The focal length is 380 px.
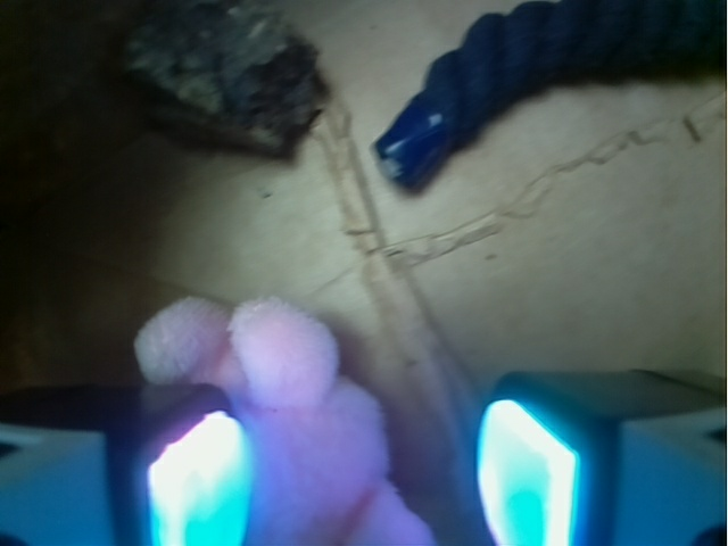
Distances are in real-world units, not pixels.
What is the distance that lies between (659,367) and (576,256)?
0.032 m

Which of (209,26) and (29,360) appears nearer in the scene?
(209,26)

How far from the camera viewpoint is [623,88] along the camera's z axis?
80 millimetres

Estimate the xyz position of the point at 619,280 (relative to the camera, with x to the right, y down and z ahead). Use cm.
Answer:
(6.1, 0.1, 8.1)

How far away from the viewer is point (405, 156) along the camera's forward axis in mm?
76

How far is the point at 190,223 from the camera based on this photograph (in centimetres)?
9.2

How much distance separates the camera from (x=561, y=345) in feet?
0.268

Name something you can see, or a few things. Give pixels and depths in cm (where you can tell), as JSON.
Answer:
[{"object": "dark brown chunk", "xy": [222, 68], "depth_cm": 6.7}, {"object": "pink bunny", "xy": [308, 432], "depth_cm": 7.8}, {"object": "blue rope", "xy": [546, 68]}]

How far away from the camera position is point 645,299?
80 mm

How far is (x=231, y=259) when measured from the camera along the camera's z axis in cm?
9.1

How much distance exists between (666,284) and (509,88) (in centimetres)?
5.6

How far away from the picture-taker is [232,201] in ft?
0.299

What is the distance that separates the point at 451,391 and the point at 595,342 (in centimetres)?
3.4

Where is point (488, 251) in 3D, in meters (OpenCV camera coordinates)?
(0.032, -0.006, 0.084)

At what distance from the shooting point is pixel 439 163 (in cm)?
8.6

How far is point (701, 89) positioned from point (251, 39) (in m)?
0.102
